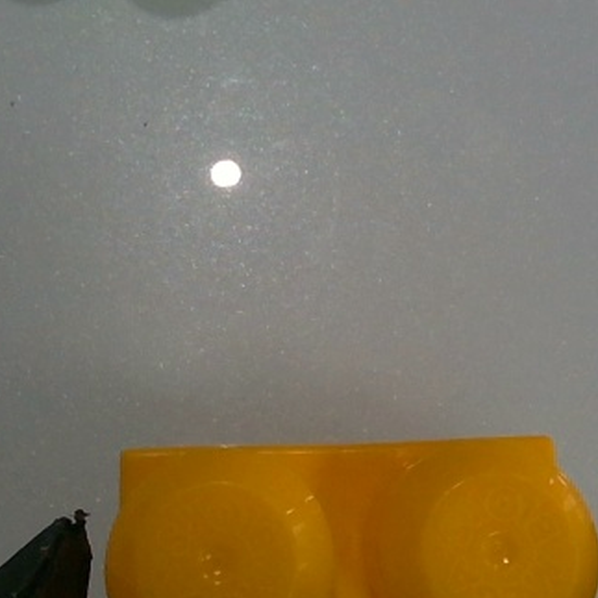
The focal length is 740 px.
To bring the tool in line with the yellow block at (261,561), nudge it left.
